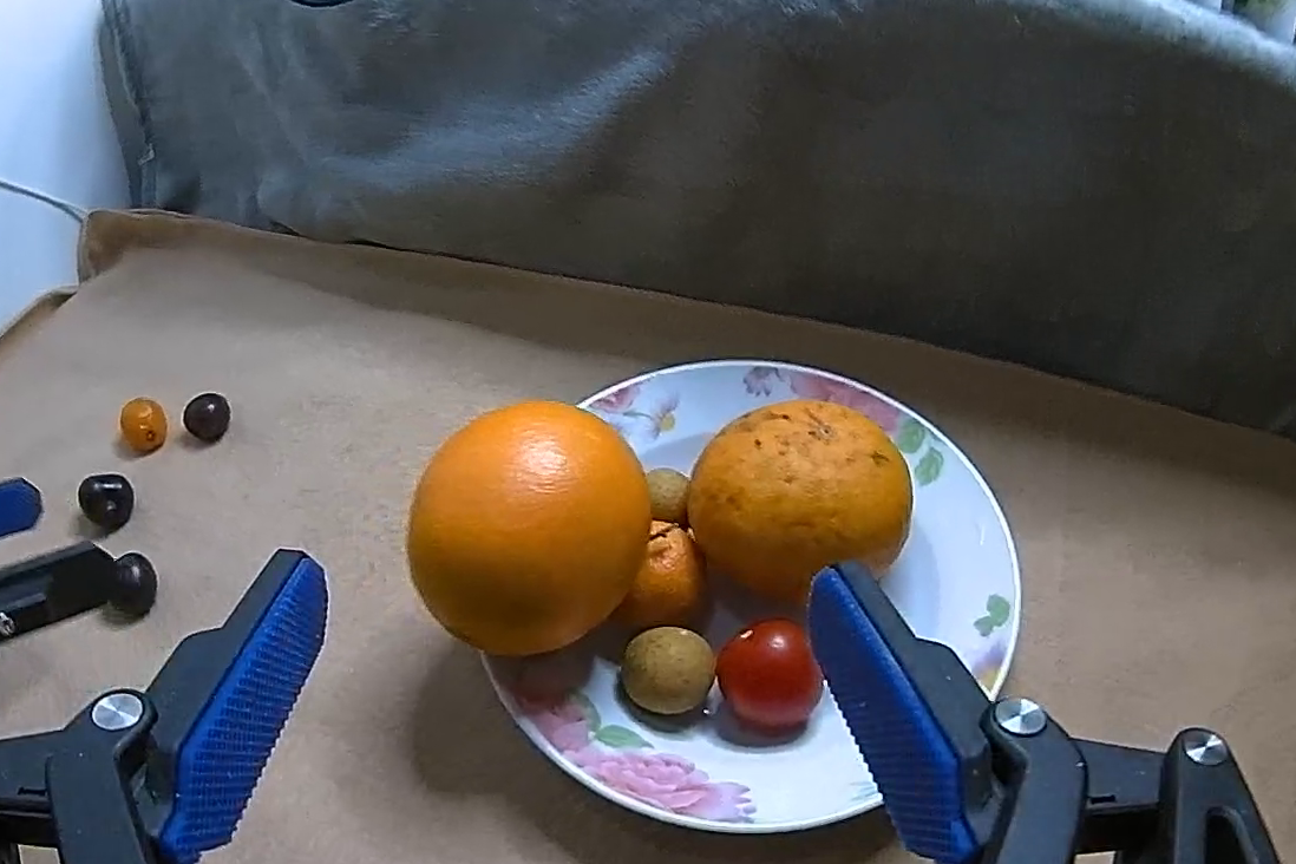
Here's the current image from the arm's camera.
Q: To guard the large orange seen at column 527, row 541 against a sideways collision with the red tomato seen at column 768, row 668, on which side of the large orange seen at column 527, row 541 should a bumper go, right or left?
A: right
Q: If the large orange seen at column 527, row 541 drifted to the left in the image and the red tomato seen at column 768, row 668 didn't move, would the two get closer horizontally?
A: no
